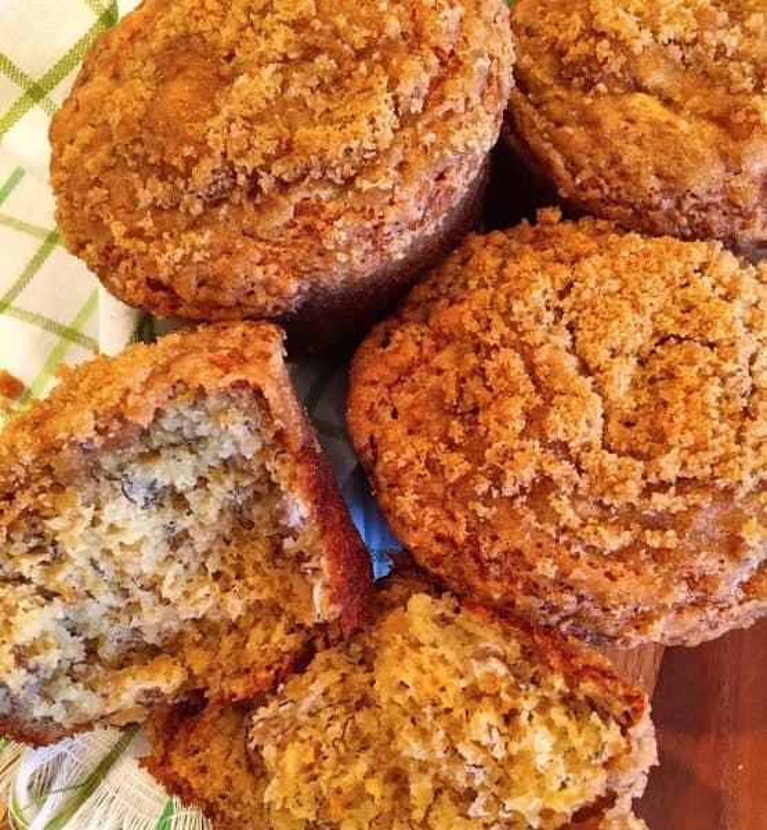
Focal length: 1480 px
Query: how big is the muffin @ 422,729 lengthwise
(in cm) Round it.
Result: Approximately 8 centimetres.
